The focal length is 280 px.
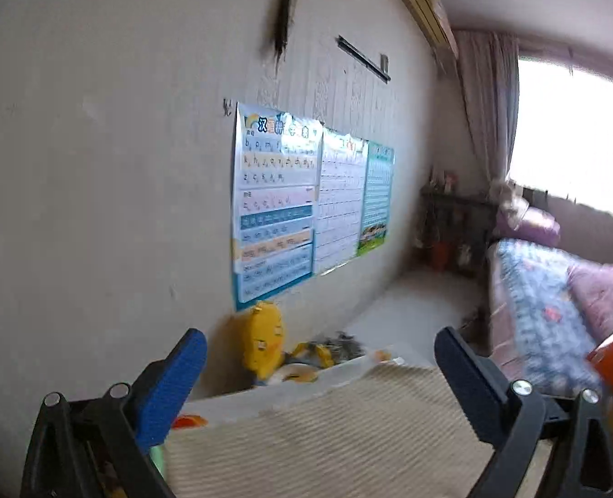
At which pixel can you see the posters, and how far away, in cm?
(279,207), 86.9 cm

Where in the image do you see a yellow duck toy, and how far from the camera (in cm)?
(263,336), 80.0 cm

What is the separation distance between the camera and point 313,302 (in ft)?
3.822

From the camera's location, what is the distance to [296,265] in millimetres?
1008

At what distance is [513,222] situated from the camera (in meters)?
1.713

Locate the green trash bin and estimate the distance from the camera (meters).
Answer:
(158, 459), 0.254 meters

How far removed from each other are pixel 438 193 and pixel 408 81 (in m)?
1.052

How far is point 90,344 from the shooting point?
0.448 m

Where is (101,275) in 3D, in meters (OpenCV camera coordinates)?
(-0.420, 0.052, 0.459)

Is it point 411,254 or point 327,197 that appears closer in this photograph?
point 327,197

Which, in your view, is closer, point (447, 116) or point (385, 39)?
point (385, 39)

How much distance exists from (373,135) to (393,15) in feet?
2.922

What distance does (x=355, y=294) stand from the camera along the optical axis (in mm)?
1519

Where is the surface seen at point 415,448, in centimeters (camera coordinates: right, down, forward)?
(16.1, 30.4, 32.4)

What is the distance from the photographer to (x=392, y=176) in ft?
5.213

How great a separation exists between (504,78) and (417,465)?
2939mm

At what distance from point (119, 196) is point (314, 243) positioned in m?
0.741

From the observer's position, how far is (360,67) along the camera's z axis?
3.475 feet

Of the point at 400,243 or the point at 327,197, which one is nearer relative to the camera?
the point at 327,197

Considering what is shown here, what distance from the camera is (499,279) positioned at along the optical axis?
1.116 metres
